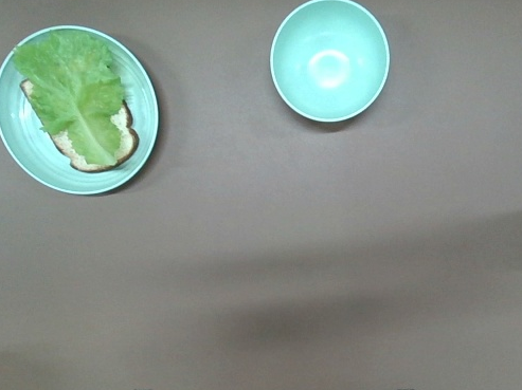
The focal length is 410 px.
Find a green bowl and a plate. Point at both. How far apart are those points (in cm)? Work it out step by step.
Green bowl: at (330, 54), depth ≈ 50.0 cm
Plate: at (31, 147), depth ≈ 51.6 cm
Difference in the image plane ≈ 39.4 cm
Depth difference = 51.6 − 50.0 = 1.6 cm
Total distance = √(difference in the image plane² + depth difference²) = √(39.4² + 1.6²) = 39.4 cm
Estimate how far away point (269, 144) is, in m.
0.53
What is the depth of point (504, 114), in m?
0.52
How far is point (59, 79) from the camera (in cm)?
48.2
